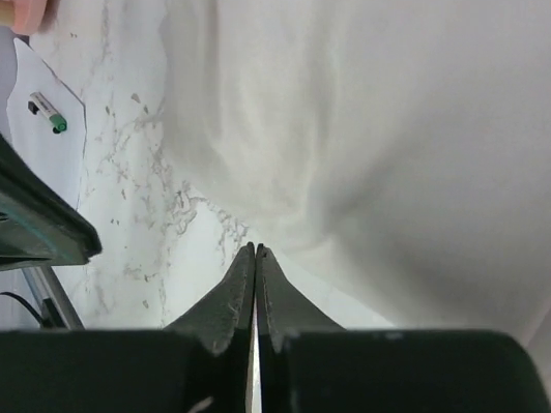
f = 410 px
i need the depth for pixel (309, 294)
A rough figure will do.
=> ~0.22 m
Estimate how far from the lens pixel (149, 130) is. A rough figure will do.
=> ~0.33 m
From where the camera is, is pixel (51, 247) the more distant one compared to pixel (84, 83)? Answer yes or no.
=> no
